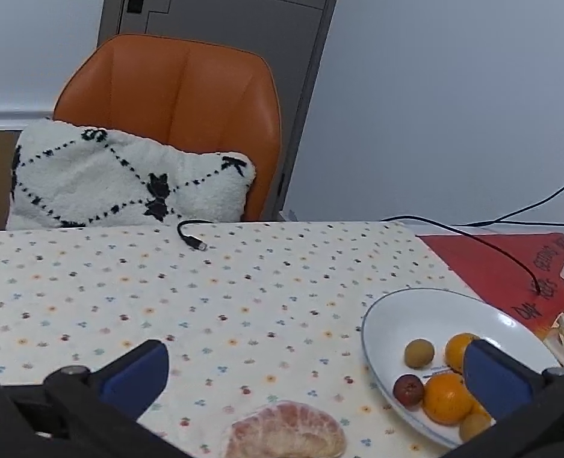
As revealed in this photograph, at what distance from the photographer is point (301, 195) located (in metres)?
1.94

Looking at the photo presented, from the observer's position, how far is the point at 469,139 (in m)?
1.11

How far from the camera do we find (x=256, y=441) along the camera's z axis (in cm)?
27.2

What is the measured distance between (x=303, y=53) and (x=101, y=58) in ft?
3.57

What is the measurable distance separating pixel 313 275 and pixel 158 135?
1.891 ft

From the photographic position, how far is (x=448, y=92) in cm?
117.6

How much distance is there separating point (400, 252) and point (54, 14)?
1.43 metres

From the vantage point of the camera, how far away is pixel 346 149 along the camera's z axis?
64.60 inches

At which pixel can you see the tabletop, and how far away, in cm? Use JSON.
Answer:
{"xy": [82, 293], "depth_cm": 38.1}

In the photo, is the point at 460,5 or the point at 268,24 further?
the point at 268,24

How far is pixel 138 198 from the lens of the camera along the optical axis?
792 millimetres

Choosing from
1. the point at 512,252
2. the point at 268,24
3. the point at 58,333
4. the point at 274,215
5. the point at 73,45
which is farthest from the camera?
the point at 274,215

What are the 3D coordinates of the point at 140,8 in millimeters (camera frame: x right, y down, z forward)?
(-515, -781, 1402)

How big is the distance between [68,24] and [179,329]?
4.663ft

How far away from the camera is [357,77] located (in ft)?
5.12

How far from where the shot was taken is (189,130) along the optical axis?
91.4cm

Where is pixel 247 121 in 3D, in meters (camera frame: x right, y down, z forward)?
(-0.070, -0.214, 0.875)
